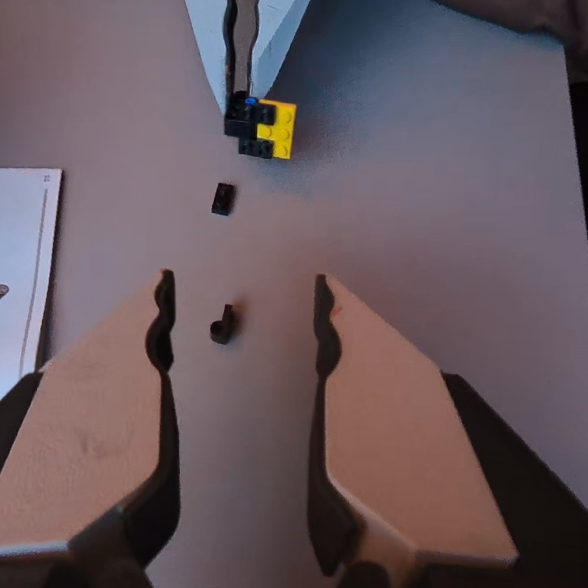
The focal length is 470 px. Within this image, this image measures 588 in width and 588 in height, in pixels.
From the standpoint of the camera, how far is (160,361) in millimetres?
101

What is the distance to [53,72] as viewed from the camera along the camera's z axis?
246 millimetres

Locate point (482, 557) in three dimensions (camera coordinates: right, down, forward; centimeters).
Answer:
(2.4, 3.5, 6.3)

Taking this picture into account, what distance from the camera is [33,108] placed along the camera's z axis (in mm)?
235

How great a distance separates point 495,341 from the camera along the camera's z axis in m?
0.229

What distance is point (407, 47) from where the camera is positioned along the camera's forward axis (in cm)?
29.9

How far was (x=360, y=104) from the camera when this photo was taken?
274 mm

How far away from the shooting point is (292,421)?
0.642 ft

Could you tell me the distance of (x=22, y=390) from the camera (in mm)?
82

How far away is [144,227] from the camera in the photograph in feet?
0.719
